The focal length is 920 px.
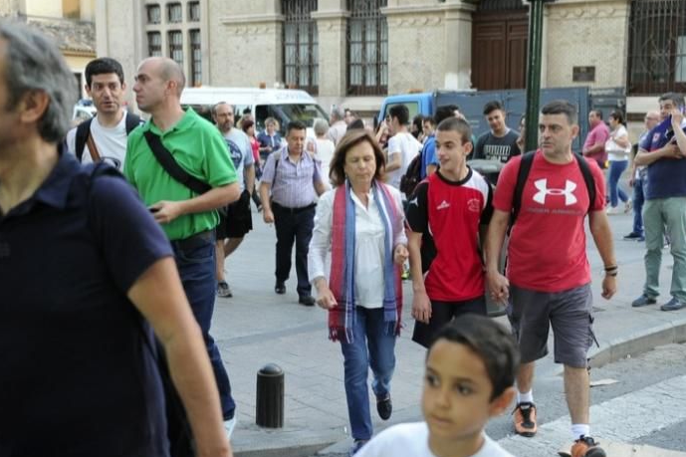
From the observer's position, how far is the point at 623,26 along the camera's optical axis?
74.1ft

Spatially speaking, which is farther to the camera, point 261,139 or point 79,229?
point 261,139

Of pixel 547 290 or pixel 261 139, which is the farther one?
pixel 261 139

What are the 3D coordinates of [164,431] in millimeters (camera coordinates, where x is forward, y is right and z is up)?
(2325, -445, -508)

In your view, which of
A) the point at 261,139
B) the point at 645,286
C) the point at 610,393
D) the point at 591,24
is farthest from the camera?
the point at 591,24

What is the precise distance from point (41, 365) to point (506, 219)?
3586 mm

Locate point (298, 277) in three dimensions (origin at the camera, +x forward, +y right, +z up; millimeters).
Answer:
(9488, -459, -502)

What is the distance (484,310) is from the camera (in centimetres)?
552

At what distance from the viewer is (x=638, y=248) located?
12.4m

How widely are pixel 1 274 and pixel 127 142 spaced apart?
3.05 meters

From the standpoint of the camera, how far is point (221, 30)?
102ft

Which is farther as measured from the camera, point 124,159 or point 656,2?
point 656,2

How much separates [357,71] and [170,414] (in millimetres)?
26258

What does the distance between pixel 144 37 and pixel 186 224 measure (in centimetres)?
2991

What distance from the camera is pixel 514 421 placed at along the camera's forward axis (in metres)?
5.63

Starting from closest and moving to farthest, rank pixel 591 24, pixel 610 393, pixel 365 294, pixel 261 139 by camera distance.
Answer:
1. pixel 365 294
2. pixel 610 393
3. pixel 261 139
4. pixel 591 24

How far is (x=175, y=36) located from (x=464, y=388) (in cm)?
3197

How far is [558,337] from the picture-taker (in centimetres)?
521

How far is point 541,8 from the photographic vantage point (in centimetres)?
765

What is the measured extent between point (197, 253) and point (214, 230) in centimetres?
32

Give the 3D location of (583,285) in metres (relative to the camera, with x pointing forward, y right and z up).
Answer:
(5.25, 1.39, -0.33)

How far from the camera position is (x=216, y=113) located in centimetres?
1047

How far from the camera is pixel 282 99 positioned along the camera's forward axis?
22.5 metres
